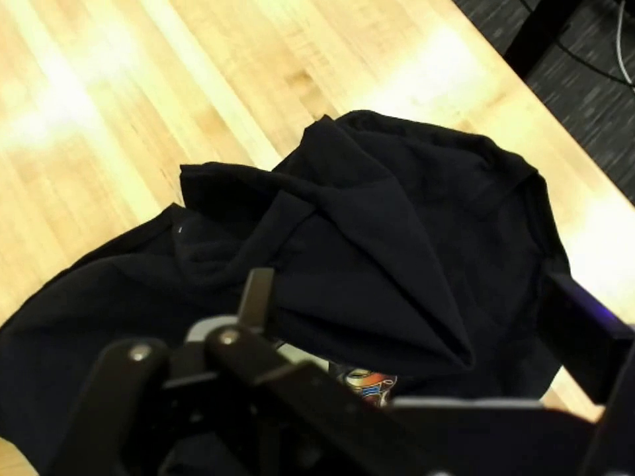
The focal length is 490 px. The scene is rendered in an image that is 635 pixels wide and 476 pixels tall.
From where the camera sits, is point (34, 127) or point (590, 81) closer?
point (34, 127)

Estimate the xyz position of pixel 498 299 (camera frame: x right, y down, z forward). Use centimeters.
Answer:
(17.2, 5.9, 45.8)

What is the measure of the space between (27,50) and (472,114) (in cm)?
50.3

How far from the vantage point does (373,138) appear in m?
0.480

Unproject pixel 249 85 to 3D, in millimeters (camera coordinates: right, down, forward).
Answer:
(-74, -167, 531)

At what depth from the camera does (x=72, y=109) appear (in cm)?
53.6

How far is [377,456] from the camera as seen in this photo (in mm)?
73

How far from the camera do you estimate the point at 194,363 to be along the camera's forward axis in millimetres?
114

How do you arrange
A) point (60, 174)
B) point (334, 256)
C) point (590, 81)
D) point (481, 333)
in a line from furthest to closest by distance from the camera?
point (590, 81) → point (60, 174) → point (481, 333) → point (334, 256)

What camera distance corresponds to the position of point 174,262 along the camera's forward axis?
1.400 feet

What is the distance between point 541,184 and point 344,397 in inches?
16.87

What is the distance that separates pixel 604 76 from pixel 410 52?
1.299 meters

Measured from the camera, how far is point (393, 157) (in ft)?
1.618

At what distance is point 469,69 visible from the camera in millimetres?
527

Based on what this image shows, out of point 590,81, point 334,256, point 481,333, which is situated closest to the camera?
point 334,256

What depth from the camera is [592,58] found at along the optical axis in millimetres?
1534

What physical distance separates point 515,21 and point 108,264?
1.548 meters

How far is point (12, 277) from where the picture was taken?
0.501 metres

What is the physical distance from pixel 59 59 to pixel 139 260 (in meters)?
0.289

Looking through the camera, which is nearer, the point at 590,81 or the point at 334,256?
the point at 334,256

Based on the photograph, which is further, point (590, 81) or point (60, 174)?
point (590, 81)

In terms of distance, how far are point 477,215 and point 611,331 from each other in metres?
0.351

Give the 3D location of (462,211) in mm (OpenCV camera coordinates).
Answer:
(140, -26, 465)
